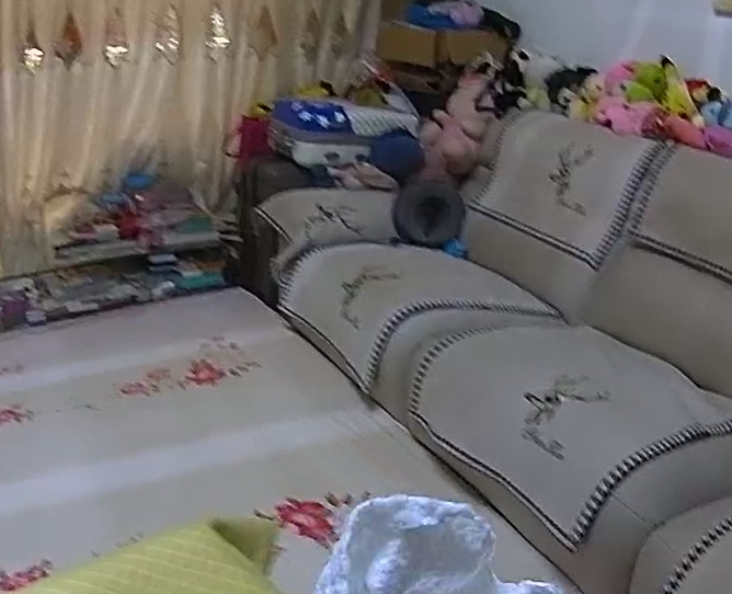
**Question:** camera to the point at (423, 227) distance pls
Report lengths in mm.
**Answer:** 2283

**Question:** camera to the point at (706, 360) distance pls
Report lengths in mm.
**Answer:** 1480

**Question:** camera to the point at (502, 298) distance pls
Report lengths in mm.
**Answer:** 1890

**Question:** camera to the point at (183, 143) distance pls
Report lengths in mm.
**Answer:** 2795

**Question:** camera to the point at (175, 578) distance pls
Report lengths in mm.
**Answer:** 438

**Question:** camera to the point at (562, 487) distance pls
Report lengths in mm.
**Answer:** 1152

